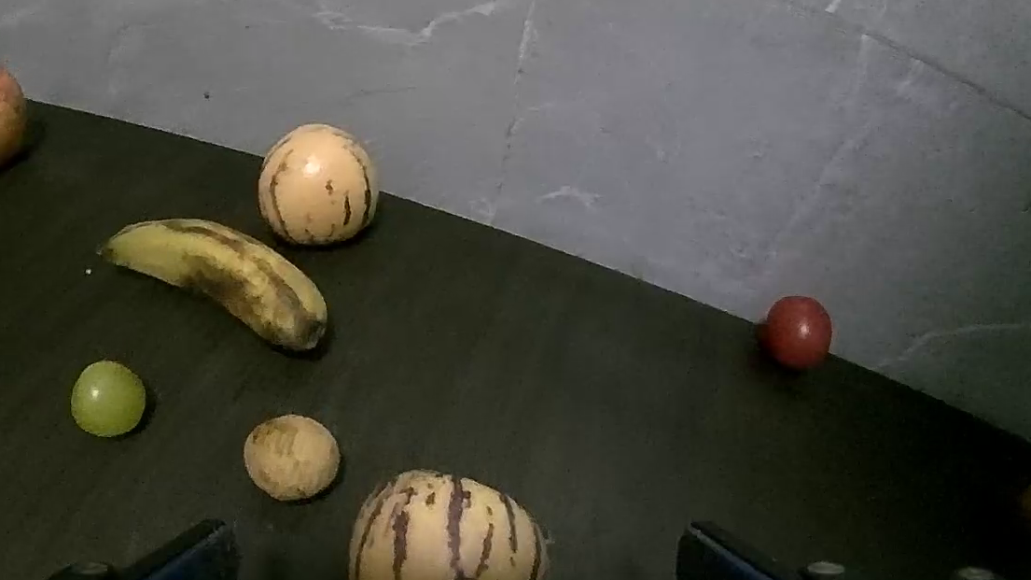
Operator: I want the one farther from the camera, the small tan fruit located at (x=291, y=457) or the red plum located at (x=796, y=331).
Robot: red plum
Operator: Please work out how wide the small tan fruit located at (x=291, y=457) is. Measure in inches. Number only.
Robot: 1.1
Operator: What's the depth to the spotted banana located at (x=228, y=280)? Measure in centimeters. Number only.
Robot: 24.7
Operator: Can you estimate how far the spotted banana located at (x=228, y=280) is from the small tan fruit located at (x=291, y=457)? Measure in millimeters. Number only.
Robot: 84
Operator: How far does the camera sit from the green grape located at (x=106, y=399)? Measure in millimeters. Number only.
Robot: 210
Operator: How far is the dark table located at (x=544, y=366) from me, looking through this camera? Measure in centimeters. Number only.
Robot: 27.0
